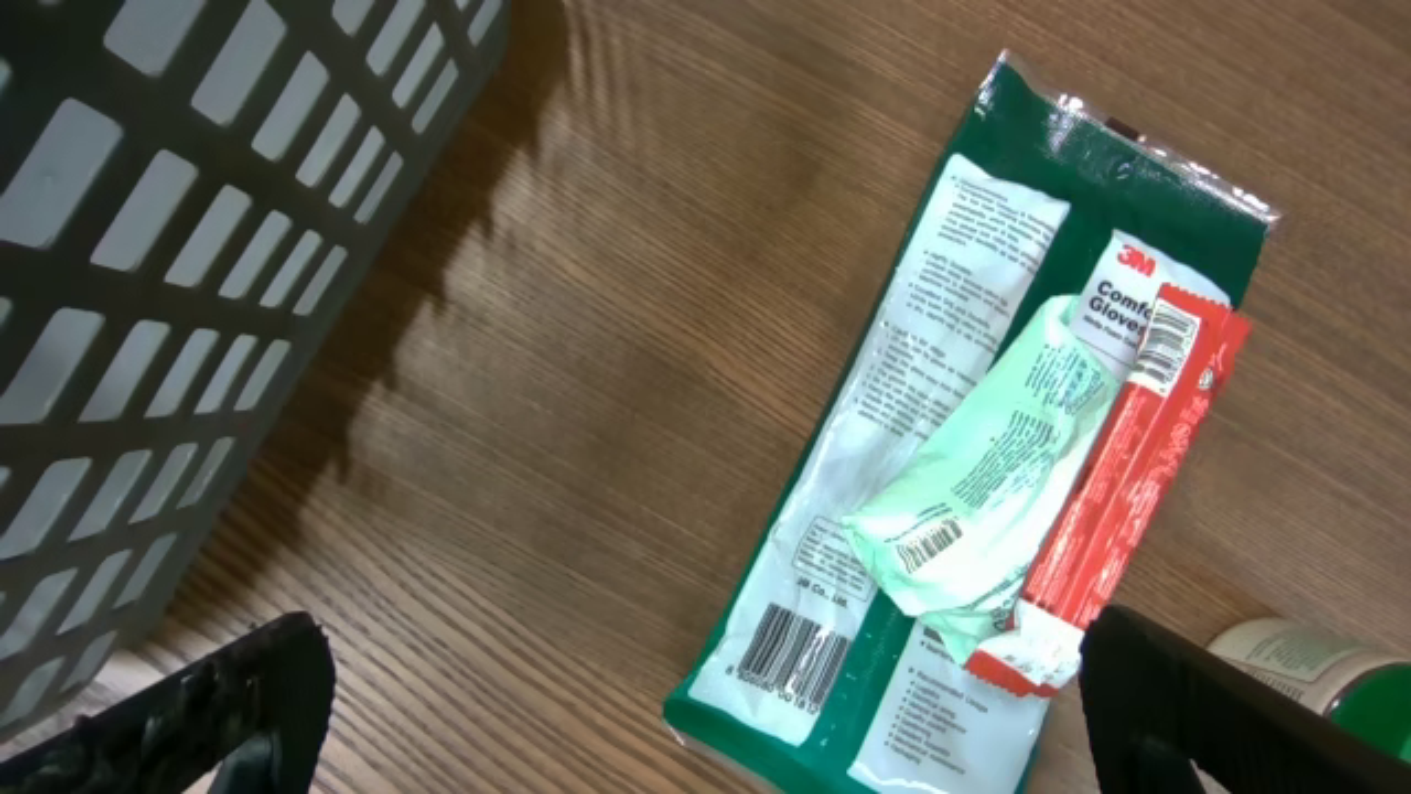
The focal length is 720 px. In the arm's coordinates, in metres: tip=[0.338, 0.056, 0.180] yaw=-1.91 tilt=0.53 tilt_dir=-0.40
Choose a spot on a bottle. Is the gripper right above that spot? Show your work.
Bottle: pixel (1334, 673)
Going straight down, the gripper lands at: (689, 519)
Error right in the picture ≈ 0.217 m
Error up in the picture ≈ -0.047 m
Picture right, in the arm's axes = (cos(yaw), sin(yaw)) = (cos(-1.91), sin(-1.91)) = (-0.333, -0.943)
Picture up, in the arm's axes = (-sin(yaw), cos(yaw)) = (0.943, -0.333)
Move = error right × picture right + error up × picture up = 0.217 × (-0.333, -0.943) + (-0.047) × (0.943, -0.333) = (-0.117, -0.189) m
New position = tip + move = (0.338, 0.056) + (-0.117, -0.189) = (0.221, -0.133) m
Length of the move = √((-0.117)² + (-0.189)²) = 0.222 m
Lined up (within 0.02 m)? 0.222 ≥ 0.02, so no
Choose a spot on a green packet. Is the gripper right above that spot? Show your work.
Green packet: pixel (825, 695)
Going straight down, the gripper lands at: (689, 519)
Error right in the picture ≈ 0.051 m
Error up in the picture ≈ -0.065 m
Picture right, in the arm's axes = (cos(yaw), sin(yaw)) = (cos(-1.91), sin(-1.91)) = (-0.333, -0.943)
Picture up, in the arm's axes = (-sin(yaw), cos(yaw)) = (0.943, -0.333)
Move = error right × picture right + error up × picture up = 0.051 × (-0.333, -0.943) + (-0.065) × (0.943, -0.333) = (-0.078, -0.026) m
New position = tip + move = (0.338, 0.056) + (-0.078, -0.026) = (0.260, 0.030) m
Length of the move = √((-0.078)² + (-0.026)²) = 0.082 m
Lined up (within 0.02 m)? 0.082 ≥ 0.02, so no
